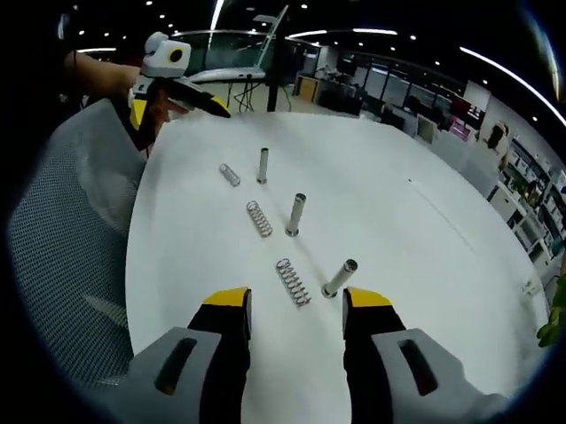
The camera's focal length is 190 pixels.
measured depth of the point at <287, 224>: 24.3 centimeters
range to the point at <373, 116>: 422.7 centimeters
depth reading for the point at <224, 191>: 27.4 centimeters
the point at <318, 343> distance from viewpoint: 13.8 centimeters
